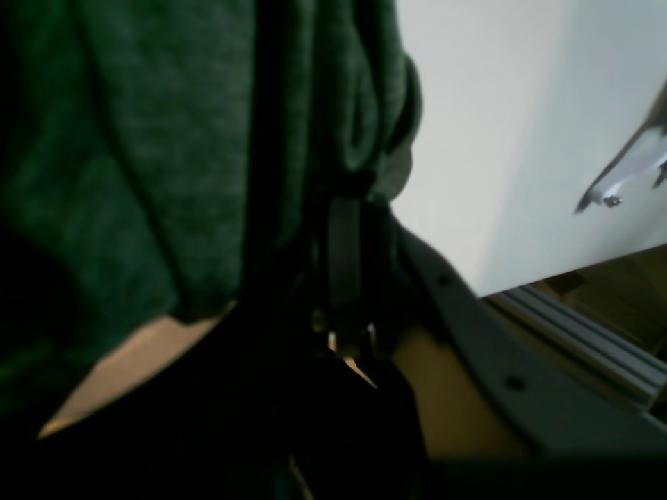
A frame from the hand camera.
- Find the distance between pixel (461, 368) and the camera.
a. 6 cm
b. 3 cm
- a
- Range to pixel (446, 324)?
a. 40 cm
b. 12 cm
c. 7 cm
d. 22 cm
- c
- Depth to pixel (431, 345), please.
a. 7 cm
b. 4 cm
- a
